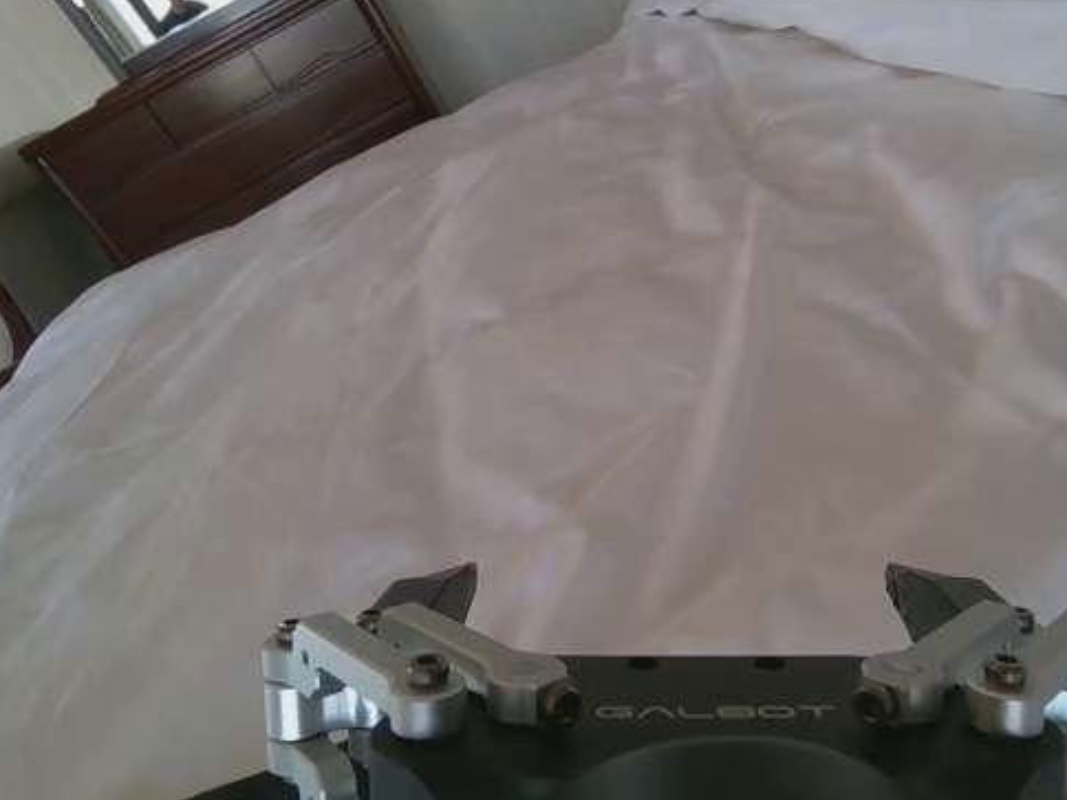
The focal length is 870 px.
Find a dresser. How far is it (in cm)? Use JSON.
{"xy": [208, 135], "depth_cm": 262.2}
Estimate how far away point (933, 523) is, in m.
0.289
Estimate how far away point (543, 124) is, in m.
0.908
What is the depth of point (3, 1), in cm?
272.6
